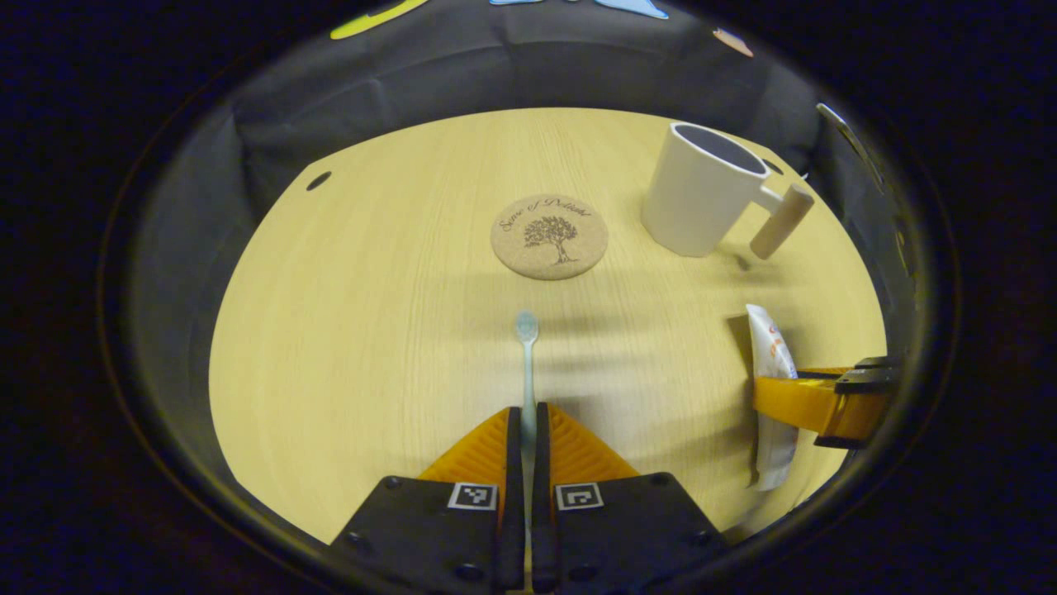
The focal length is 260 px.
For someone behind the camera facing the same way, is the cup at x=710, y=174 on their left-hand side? no
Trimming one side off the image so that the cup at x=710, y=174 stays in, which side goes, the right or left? left
